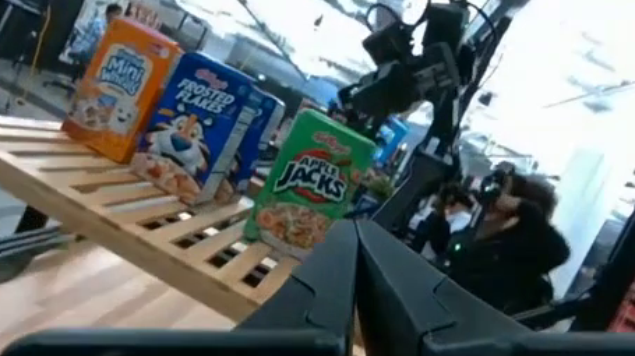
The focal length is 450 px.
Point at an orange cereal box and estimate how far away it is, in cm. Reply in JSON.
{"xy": [136, 56], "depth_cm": 41.8}
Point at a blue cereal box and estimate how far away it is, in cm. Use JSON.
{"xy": [204, 116], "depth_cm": 41.3}
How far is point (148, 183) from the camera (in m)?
0.41
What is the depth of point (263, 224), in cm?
41.0
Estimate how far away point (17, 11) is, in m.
3.99
